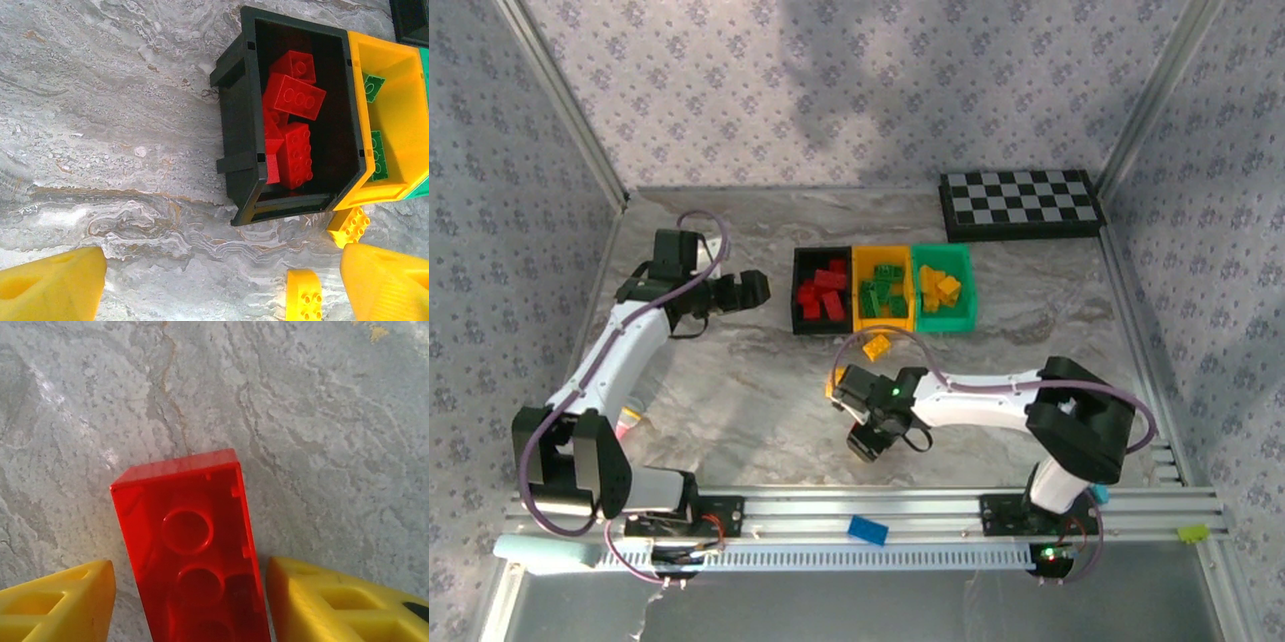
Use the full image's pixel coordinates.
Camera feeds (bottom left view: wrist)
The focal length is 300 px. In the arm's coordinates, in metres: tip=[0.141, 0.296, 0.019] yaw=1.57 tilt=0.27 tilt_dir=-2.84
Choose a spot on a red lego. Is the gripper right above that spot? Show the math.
Red lego: at (187, 536)
Where the gripper would land: (191, 572)
Error right in the picture ≈ 0.000 m
Error up in the picture ≈ 0.018 m
Picture right, in the arm's axes = (cos(yaw), sin(yaw)) = (cos(1.57), sin(1.57)) = (0.001, 1.000)
Picture up, in the arm's axes = (-sin(yaw), cos(yaw)) = (-1.000, 0.001)
Move = error right × picture right + error up × picture up = 0.000 × (0.001, 1.000) + 0.018 × (-1.000, 0.001) = (-0.018, 0.000) m
Target = tip + move = (0.141, 0.296) + (-0.018, 0.000) = (0.123, 0.296) m
Length of the move = √((-0.018)² + 0.000²) = 0.018 m
Lined up (within 0.02 m)? 0.018 < 0.02, so yes
